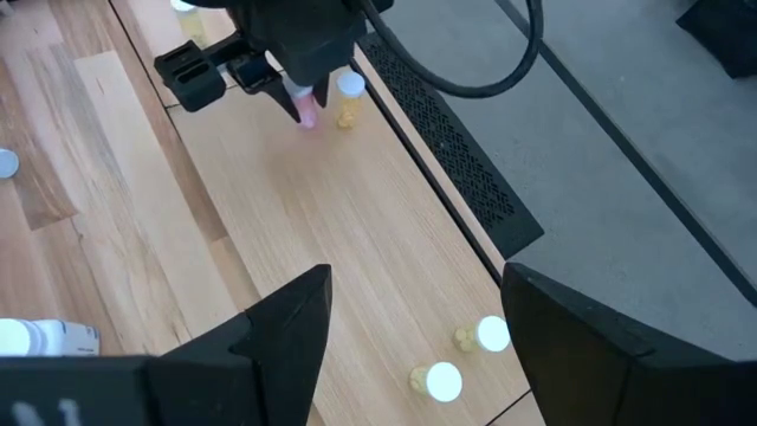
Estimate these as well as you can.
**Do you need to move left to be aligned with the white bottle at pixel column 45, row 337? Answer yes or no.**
Yes.

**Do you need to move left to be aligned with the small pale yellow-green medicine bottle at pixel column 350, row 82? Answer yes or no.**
Yes.

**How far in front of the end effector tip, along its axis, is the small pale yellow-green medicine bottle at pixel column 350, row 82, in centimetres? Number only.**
28.3

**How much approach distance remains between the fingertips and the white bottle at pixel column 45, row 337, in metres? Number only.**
0.126

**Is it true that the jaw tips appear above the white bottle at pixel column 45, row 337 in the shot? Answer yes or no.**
Yes.

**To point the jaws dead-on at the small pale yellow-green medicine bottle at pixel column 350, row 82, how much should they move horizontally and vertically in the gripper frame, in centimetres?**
4.2 left, 4.6 up

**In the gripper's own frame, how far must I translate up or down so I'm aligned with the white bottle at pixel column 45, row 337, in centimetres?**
12.1 down

